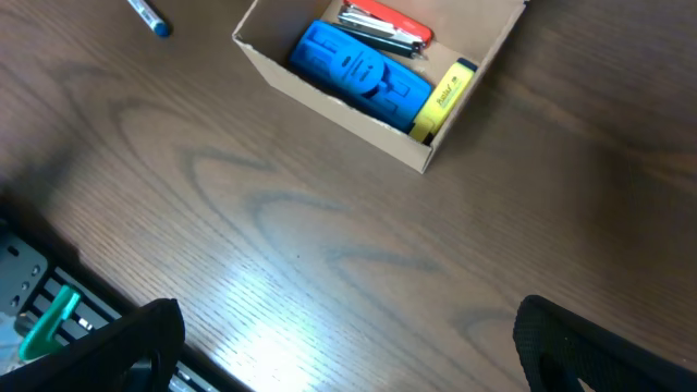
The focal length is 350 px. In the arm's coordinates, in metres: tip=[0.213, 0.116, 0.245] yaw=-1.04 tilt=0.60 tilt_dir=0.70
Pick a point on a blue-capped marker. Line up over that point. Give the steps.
Blue-capped marker: at (154, 21)
Where the gripper would land: (377, 272)
Gap right in the picture: about -0.250 m
Gap up in the picture: about 0.279 m
Picture right, in the arm's axes = (cos(yaw), sin(yaw)) = (cos(-1.04), sin(-1.04)) = (0.506, -0.862)
Picture up, in the arm's axes = (-sin(yaw), cos(yaw)) = (0.862, 0.506)
Move = gap right * picture right + gap up * picture up = -0.250 * (0.506, -0.862) + 0.279 * (0.862, 0.506) = (0.114, 0.357) m
Target = tip + move = (0.213, 0.116) + (0.114, 0.357) = (0.327, 0.473) m
Length of the move = sqrt(0.114^2 + 0.357^2) = 0.375 m
Lined up before the move (within 0.02 m)? 0.375 >= 0.02, so no
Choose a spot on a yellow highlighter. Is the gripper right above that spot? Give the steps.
Yellow highlighter: at (429, 120)
Where the gripper would land: (377, 272)
Gap right in the picture: about 0.053 m
Gap up in the picture: about 0.146 m
Picture right, in the arm's axes = (cos(yaw), sin(yaw)) = (cos(-1.04), sin(-1.04)) = (0.506, -0.862)
Picture up, in the arm's axes = (-sin(yaw), cos(yaw)) = (0.862, 0.506)
Move = gap right * picture right + gap up * picture up = 0.053 * (0.506, -0.862) + 0.146 * (0.862, 0.506) = (0.153, 0.028) m
Target = tip + move = (0.213, 0.116) + (0.153, 0.028) = (0.366, 0.144) m
Length of the move = sqrt(0.153^2 + 0.028^2) = 0.156 m
Lined up (within 0.02 m)? 0.156 >= 0.02, so no
